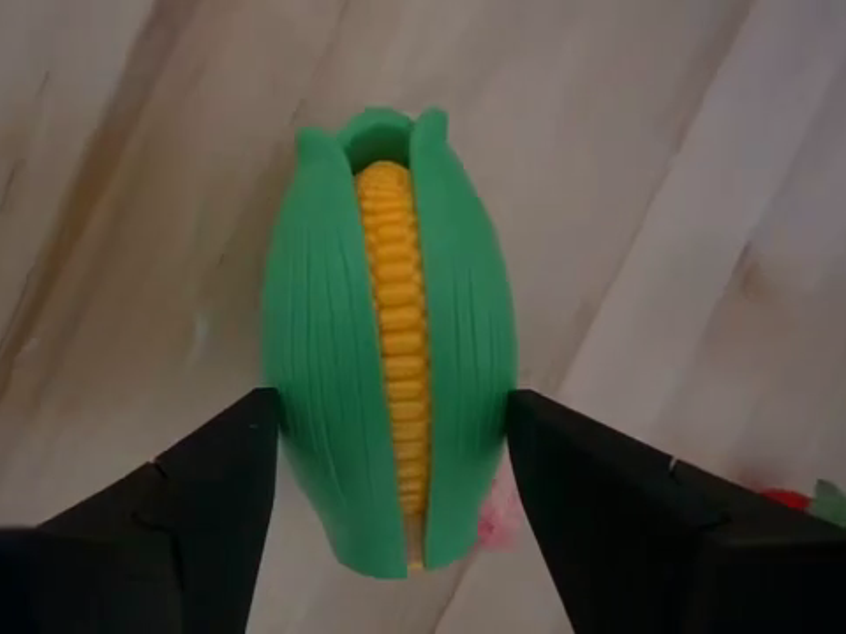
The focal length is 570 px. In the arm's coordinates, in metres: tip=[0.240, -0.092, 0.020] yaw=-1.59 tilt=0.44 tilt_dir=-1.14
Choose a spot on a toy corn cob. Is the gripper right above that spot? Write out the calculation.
Toy corn cob: pixel (390, 360)
Going straight down, the gripper lands at: (393, 421)
Gap right in the image ≈ -0.005 m
Gap up in the image ≈ 0.014 m
Image right, in the arm's axes = (cos(yaw), sin(yaw)) = (cos(-1.59), sin(-1.59)) = (-0.019, -1.000)
Image up, in the arm's axes = (-sin(yaw), cos(yaw)) = (1.000, -0.019)
Move = gap right × image right + gap up × image up = -0.005 × (-0.019, -1.000) + 0.014 × (1.000, -0.019) = (0.014, 0.005) m
Target = tip + move = (0.240, -0.092) + (0.014, 0.005) = (0.254, -0.087) m
Distance to move = √(0.014² + 0.005²) = 0.015 m
Lined up (within 0.02 m)? 0.015 < 0.02, so yes
